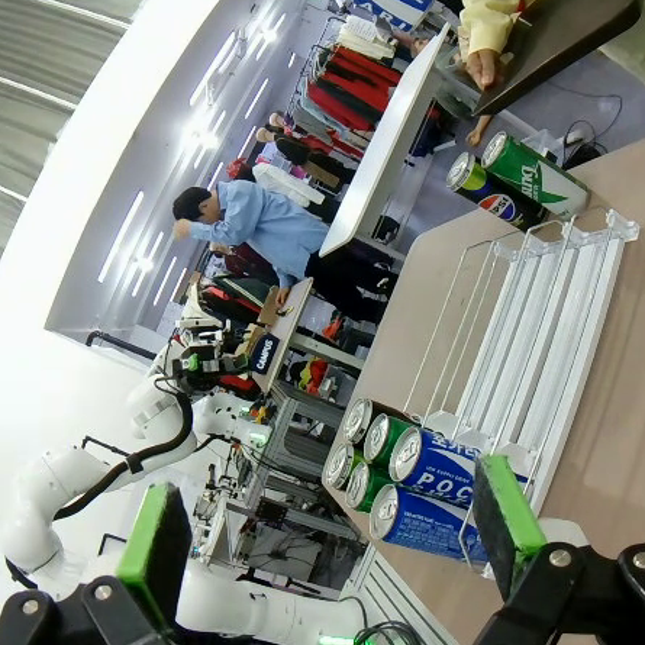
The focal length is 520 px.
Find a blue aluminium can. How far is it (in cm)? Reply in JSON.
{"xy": [431, 464], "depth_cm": 44.1}
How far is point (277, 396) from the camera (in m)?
2.563
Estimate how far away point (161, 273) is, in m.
5.703
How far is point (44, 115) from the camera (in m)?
3.344
